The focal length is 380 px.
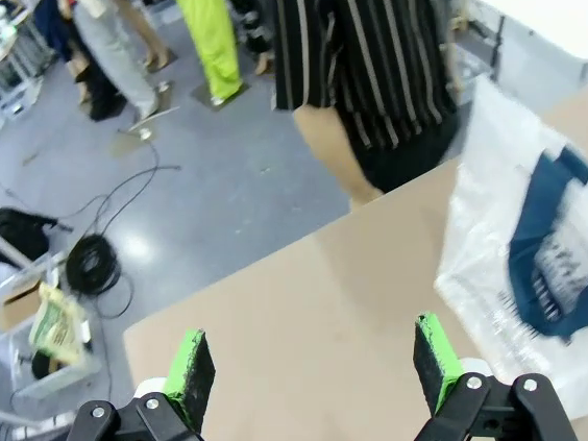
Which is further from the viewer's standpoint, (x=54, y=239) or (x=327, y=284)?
(x=54, y=239)

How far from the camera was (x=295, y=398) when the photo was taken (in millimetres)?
468

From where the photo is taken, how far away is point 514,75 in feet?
5.532

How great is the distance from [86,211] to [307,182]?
141.4cm

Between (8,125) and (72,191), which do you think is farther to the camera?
(8,125)

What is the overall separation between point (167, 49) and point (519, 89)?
2695 millimetres

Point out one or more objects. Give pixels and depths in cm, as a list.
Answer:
- bag (542, 259): 33.5 cm

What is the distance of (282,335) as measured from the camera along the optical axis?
52.2 cm

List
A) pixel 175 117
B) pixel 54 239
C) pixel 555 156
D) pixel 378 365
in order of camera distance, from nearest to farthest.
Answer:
1. pixel 555 156
2. pixel 378 365
3. pixel 54 239
4. pixel 175 117

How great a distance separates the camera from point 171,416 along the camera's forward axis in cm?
8.7

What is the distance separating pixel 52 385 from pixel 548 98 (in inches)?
110.88

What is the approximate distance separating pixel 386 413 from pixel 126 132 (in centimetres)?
257.5

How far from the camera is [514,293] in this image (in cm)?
36.2

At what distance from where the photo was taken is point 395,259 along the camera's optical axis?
54.4cm

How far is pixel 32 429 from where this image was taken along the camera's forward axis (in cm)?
141.2

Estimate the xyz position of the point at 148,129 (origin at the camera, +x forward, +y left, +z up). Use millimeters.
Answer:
(2401, 991, 621)

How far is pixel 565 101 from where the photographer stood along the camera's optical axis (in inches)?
24.89

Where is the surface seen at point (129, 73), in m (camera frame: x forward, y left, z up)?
(2.255, 1.106, 0.994)
